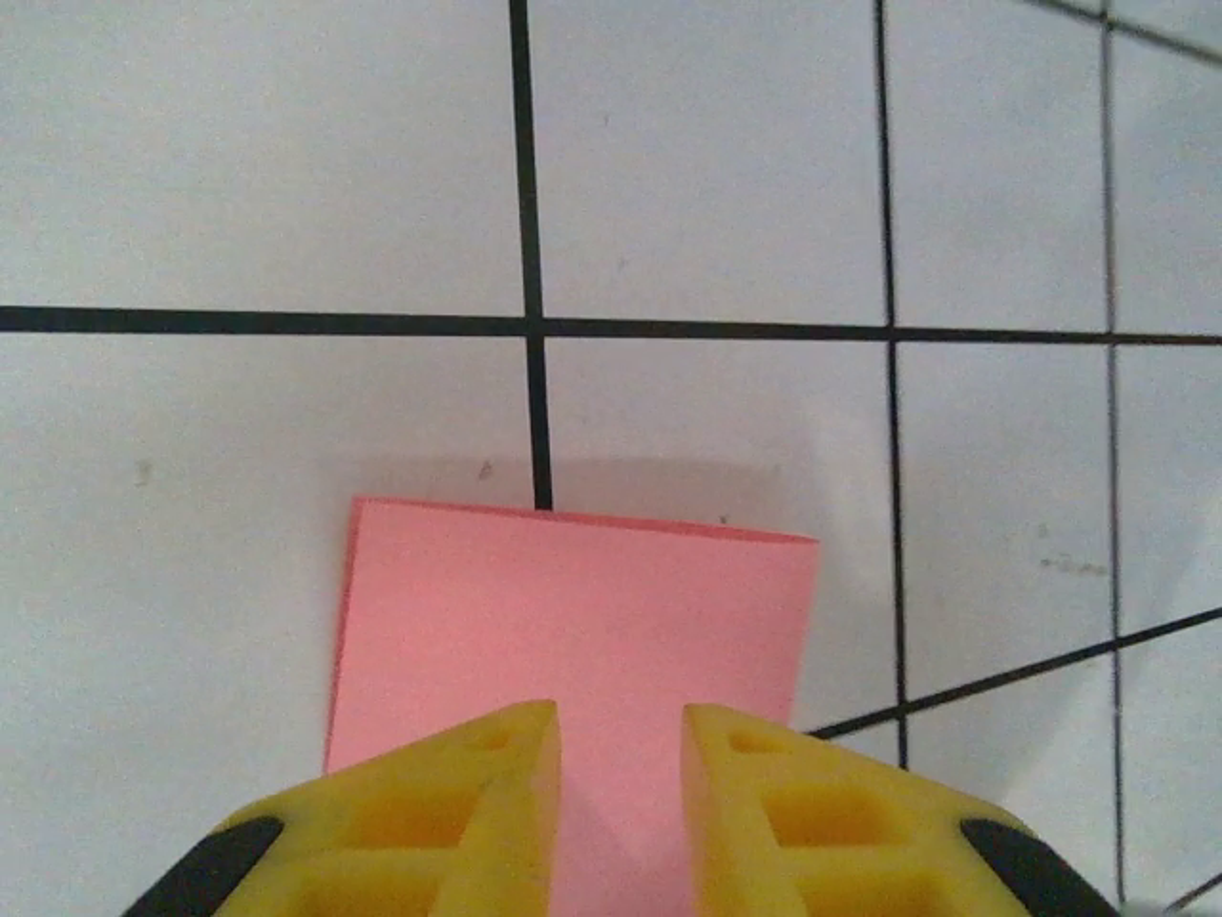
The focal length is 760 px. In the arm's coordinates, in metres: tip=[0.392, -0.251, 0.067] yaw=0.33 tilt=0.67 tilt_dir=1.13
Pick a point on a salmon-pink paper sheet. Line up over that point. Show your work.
Salmon-pink paper sheet: pixel (482, 610)
Where the gripper would land: (473, 643)
Offset right in the image ≈ 0.002 m
Offset up in the image ≈ 0.006 m
Image right, in the arm's axes = (cos(yaw), sin(yaw)) = (cos(0.33), sin(0.33)) = (0.946, 0.324)
Image up, in the arm's axes = (-sin(yaw), cos(yaw)) = (-0.324, 0.946)
Move = offset right · image right + offset up · image up = 0.002 · (0.946, 0.324) + 0.006 · (-0.324, 0.946) = (0.000, 0.006) m
Target = tip + move = (0.392, -0.251) + (0.000, 0.006) = (0.392, -0.245) m
Distance to move = √(0.000² + 0.006²) = 0.006 m
Lined up before the move (within 0.02 m)? 0.006 < 0.02, so yes
